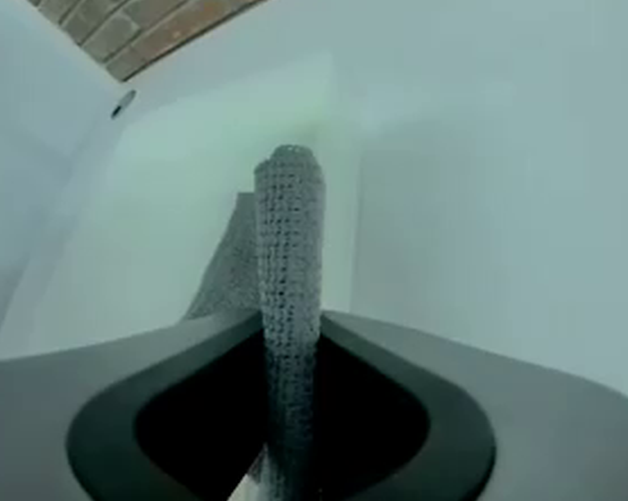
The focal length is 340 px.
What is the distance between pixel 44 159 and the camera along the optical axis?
1.642 feet

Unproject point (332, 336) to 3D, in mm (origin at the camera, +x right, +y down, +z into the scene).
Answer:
(5, 24, 96)

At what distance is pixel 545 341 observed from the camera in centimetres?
13.7

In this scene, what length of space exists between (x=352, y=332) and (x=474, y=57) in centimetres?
20.8

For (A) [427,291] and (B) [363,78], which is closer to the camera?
(A) [427,291]

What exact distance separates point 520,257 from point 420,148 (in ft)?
0.288

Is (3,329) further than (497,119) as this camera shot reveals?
Yes

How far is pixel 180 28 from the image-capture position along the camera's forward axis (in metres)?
0.458

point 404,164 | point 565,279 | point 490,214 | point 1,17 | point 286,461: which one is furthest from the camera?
point 1,17

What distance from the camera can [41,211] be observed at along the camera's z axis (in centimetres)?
50.8

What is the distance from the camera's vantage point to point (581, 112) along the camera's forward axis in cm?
15.1

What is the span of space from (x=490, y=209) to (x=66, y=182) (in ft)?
2.134

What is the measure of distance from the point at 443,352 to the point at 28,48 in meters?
0.750

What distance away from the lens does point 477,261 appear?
0.163m

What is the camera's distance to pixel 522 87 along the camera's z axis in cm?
17.4

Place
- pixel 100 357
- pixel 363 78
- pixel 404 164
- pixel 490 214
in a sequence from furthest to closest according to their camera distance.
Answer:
pixel 363 78 → pixel 404 164 → pixel 490 214 → pixel 100 357

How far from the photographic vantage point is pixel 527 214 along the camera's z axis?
156 mm

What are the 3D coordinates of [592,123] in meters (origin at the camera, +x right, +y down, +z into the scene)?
(0.152, -0.058, 0.147)

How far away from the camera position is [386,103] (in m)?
0.226

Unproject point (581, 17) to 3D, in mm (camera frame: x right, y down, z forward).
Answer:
(187, -142, 161)

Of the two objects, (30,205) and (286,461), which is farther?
(30,205)

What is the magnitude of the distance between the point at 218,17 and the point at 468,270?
1.674 ft

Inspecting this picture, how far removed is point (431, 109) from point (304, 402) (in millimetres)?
186
